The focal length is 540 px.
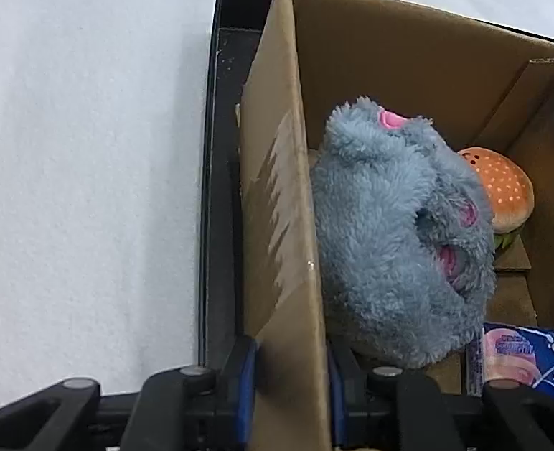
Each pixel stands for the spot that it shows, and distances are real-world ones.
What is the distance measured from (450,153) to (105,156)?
172mm

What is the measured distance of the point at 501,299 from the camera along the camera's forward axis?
250mm

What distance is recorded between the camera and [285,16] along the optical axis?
18.0cm

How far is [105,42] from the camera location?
12.57 inches

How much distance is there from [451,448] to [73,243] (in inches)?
8.10

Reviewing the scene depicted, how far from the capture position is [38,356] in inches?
8.06

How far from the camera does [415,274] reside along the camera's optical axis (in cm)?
17.8

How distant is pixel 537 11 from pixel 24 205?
48.6 centimetres

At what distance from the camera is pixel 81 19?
1.078 feet

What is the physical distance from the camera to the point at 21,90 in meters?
0.284

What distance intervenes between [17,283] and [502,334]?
0.211 m

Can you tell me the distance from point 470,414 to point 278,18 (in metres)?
0.148

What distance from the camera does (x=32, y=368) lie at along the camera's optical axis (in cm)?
20.2

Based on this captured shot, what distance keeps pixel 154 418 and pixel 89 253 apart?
0.546ft

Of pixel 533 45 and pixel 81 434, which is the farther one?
pixel 533 45

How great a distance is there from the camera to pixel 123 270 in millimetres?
235

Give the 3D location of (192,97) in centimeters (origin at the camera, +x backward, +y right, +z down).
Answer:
(-30.4, -4.9, -7.4)

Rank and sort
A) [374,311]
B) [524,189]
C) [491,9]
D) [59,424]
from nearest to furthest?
[59,424] < [374,311] < [524,189] < [491,9]

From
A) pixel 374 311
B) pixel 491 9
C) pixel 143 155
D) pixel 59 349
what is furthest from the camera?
pixel 491 9

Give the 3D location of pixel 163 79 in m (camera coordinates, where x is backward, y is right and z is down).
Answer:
(-0.309, -0.068, -0.087)

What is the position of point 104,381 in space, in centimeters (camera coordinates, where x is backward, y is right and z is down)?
(-20.5, -7.1, 6.4)

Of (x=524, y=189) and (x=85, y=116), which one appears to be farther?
(x=85, y=116)

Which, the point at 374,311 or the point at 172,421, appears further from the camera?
the point at 374,311
